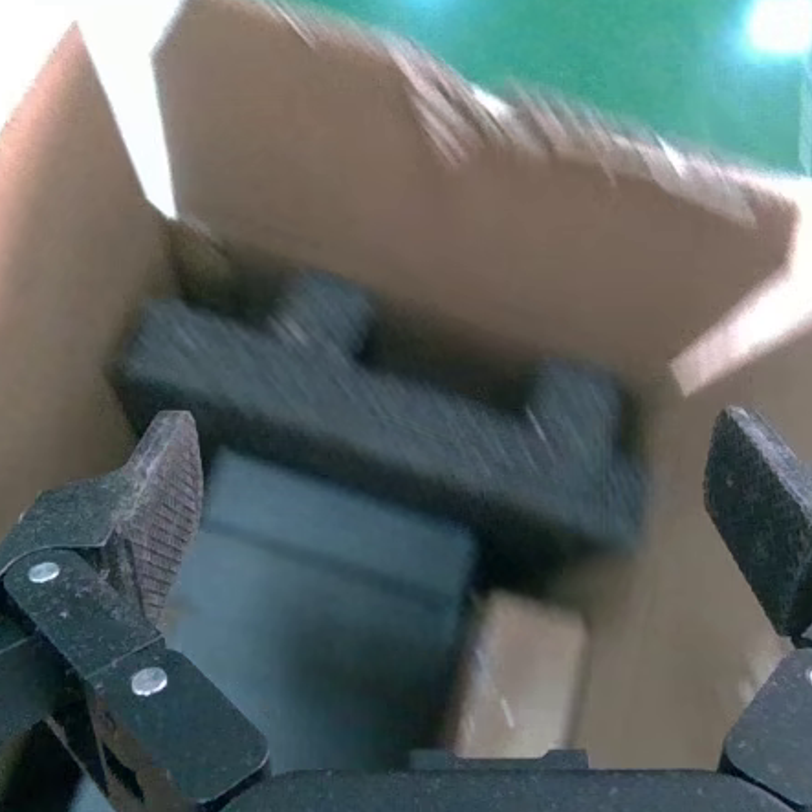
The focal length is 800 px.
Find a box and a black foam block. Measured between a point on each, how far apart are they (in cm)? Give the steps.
Box: at (523, 671), depth ≈ 43.7 cm
Black foam block: at (395, 415), depth ≈ 39.7 cm
Gap across the image ≈ 15.8 cm
Depth gap = 43.7 - 39.7 = 4.0 cm
Distance = √(gap across the image² + depth gap²) = √(15.8² + 4.0²) = 16.3 cm
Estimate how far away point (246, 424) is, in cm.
40.5
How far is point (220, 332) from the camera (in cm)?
39.7
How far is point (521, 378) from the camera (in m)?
0.453
